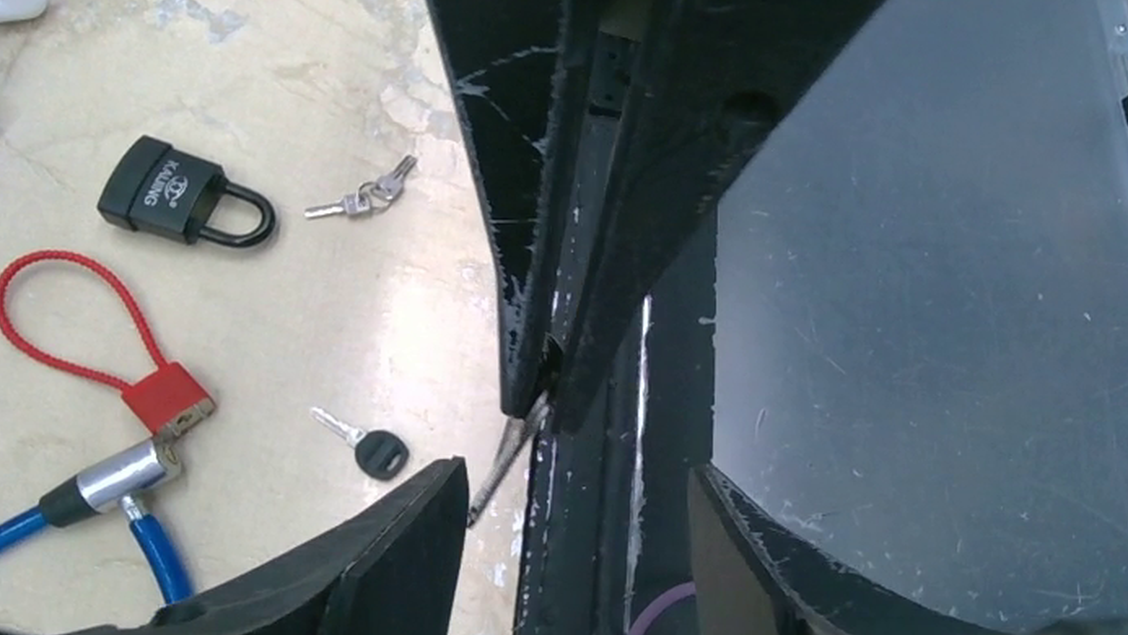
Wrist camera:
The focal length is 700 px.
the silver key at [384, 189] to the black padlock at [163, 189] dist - 127 millimetres
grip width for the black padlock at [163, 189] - 52 millimetres
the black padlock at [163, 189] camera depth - 409 millimetres
